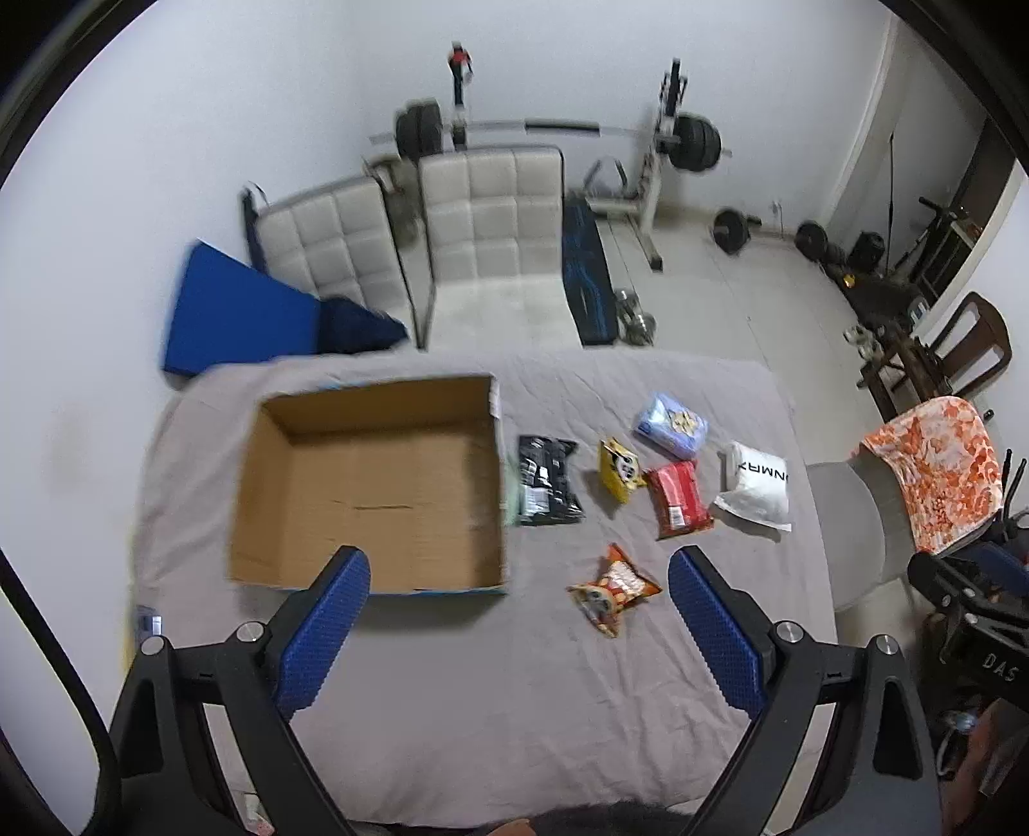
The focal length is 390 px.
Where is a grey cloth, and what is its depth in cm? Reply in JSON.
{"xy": [462, 712], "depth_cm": 36.0}
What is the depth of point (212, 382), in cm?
53.8
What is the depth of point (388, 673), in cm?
37.9
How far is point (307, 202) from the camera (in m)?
0.733
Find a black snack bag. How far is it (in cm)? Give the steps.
Position in the image: (548, 500)
Endpoints: (550, 437), (551, 522)
Span in the image = √((551 − 550)² + (522 − 437)²) = 85 px
Actual span ≈ 11.4 cm
Distance from the camera = focal length × actual span ÷ span in the image = 390 × 11.4 ÷ 85 = 52.3 cm
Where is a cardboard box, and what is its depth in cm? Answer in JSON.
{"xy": [391, 471], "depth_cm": 50.3}
